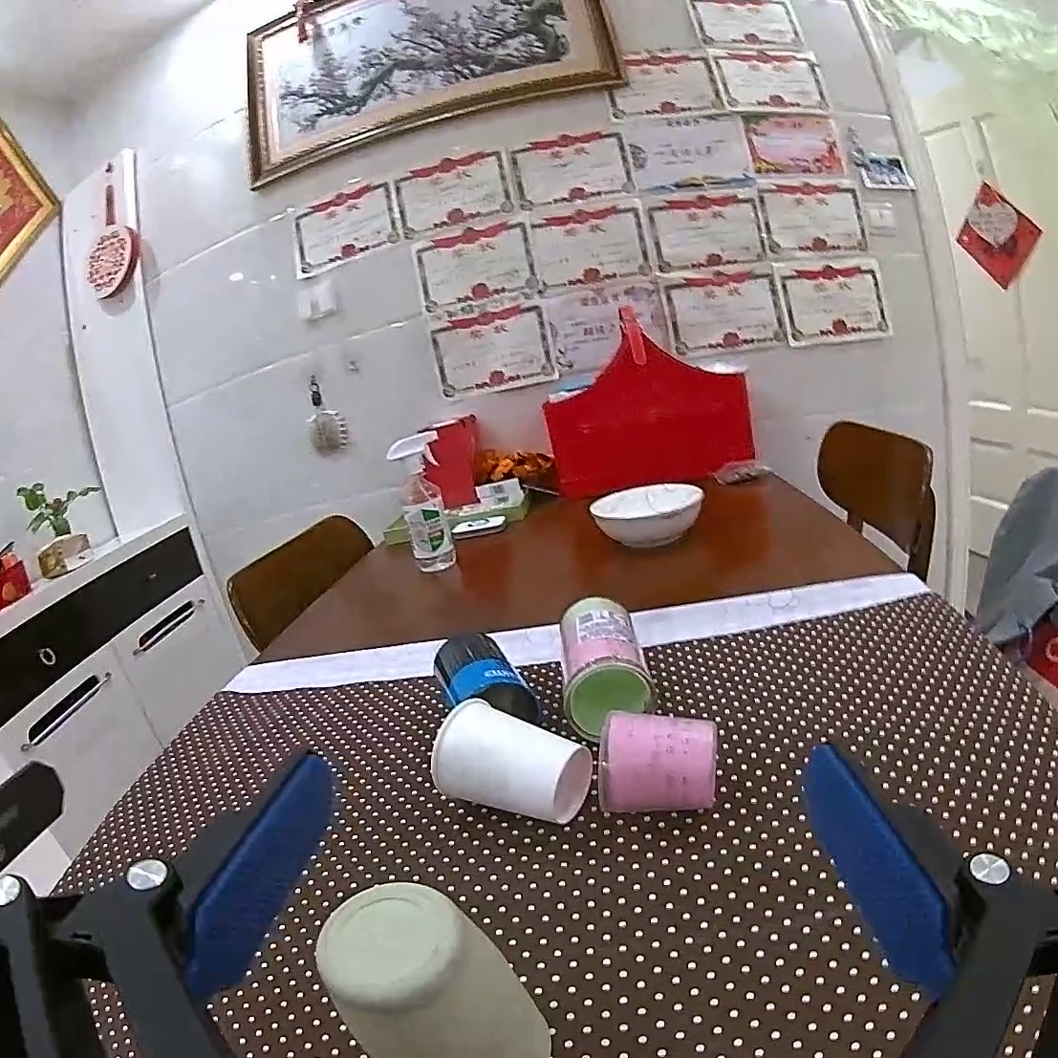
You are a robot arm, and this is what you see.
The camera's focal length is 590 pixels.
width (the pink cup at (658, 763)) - 7 cm
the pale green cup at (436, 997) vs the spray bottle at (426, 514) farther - the spray bottle
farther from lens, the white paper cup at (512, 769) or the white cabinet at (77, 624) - the white cabinet
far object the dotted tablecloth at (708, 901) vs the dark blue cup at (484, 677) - the dark blue cup
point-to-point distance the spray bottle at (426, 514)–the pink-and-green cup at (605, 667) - 58 cm
